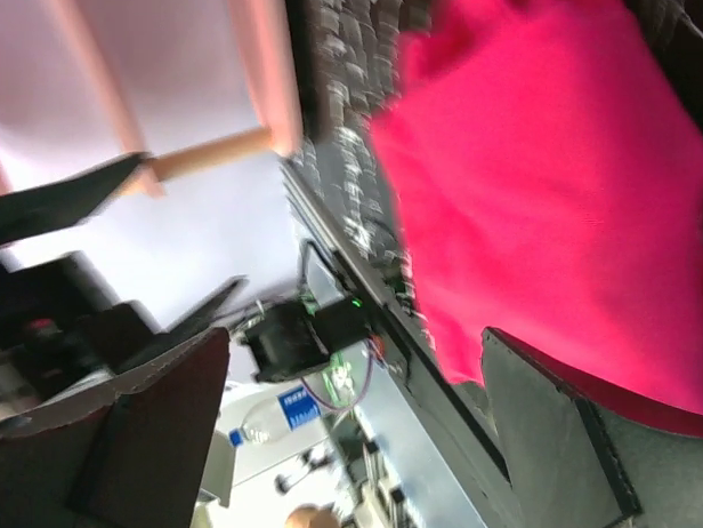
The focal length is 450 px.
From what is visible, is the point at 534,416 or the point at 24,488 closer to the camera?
the point at 24,488

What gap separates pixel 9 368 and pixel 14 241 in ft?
0.233

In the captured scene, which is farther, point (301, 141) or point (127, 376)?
point (301, 141)

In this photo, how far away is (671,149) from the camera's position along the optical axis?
0.130 metres

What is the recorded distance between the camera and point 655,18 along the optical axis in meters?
0.141

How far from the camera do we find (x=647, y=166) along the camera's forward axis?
134 mm

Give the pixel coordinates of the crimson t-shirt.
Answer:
(558, 200)

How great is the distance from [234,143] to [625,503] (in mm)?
570

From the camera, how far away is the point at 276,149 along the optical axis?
592 millimetres

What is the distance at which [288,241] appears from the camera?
0.862 metres

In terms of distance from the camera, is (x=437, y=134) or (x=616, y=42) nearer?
(x=616, y=42)

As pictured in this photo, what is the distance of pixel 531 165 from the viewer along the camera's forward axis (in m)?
0.168

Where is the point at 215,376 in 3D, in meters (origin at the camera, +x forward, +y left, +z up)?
(0.131, 0.040, -0.033)

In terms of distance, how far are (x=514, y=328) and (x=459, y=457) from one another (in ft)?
0.980

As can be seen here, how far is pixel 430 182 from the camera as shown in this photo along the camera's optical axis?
262 mm

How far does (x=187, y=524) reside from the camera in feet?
0.357

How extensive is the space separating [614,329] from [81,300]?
0.963 feet

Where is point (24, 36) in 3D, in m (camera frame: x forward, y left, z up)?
(0.491, 0.355, 0.247)
